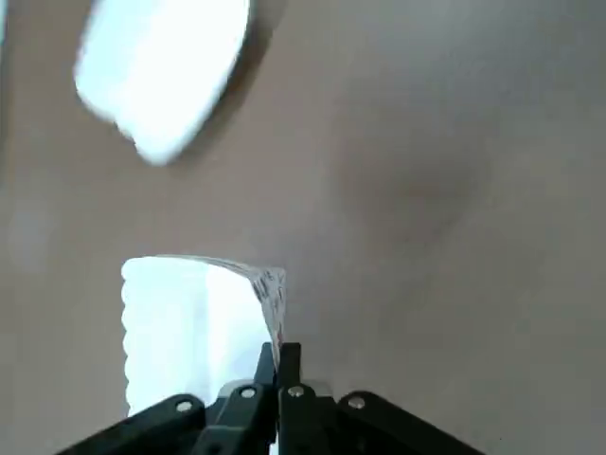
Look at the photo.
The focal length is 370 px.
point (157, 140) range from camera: 29 centimetres
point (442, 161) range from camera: 27 centimetres
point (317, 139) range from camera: 29 centimetres
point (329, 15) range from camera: 26 centimetres
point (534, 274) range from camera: 28 centimetres
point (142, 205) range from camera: 36 centimetres
